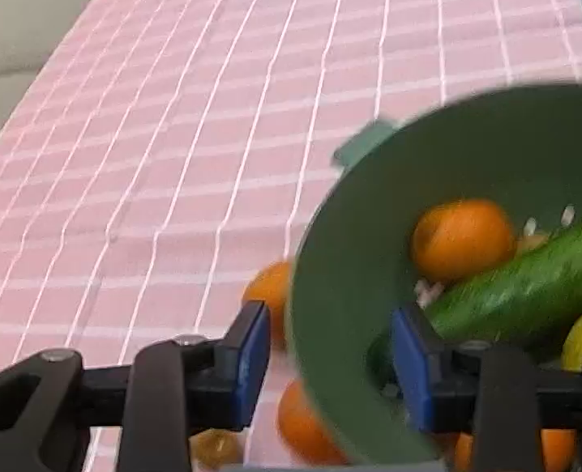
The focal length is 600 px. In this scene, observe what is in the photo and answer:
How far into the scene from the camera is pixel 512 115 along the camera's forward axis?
267mm

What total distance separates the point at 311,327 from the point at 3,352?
0.264 m

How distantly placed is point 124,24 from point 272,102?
31.7 cm

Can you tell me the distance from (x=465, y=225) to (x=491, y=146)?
0.045 m

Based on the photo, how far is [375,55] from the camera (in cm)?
45.6

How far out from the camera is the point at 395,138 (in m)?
0.269

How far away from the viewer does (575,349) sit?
209mm

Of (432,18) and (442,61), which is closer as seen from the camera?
(442,61)

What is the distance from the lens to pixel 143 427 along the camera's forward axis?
0.074 metres

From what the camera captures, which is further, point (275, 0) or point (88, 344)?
point (275, 0)

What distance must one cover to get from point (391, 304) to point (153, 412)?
0.724 feet

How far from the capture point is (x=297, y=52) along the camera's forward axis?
496mm

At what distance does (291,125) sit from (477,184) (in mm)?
182

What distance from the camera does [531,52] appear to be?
0.395 metres

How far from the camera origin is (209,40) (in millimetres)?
556

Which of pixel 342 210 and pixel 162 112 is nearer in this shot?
pixel 342 210

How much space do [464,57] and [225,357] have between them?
1.212 ft

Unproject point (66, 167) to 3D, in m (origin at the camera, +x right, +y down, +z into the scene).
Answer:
(-0.201, -0.057, 0.512)

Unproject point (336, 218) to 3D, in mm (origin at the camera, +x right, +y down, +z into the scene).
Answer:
(20, -7, 261)

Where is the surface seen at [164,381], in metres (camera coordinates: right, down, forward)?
(-0.019, 0.022, 0.087)

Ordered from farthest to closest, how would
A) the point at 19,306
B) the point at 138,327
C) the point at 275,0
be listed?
the point at 275,0 → the point at 19,306 → the point at 138,327

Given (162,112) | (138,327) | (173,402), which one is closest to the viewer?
(173,402)

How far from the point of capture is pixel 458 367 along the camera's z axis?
0.100 meters
